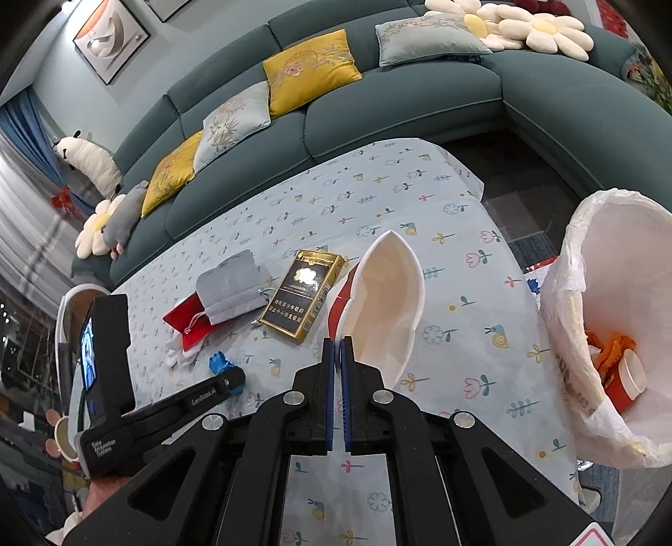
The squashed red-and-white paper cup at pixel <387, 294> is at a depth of 6.1 inches.
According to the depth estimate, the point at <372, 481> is 5.7 inches from the camera.
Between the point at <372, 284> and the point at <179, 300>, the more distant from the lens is the point at <179, 300>.
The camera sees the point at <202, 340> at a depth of 10.7 inches.
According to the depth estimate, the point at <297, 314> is 9.5 inches from the camera.
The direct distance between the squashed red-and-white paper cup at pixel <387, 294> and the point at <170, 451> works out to 5.4 inches.
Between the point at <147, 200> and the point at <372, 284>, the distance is 53.4 inches.
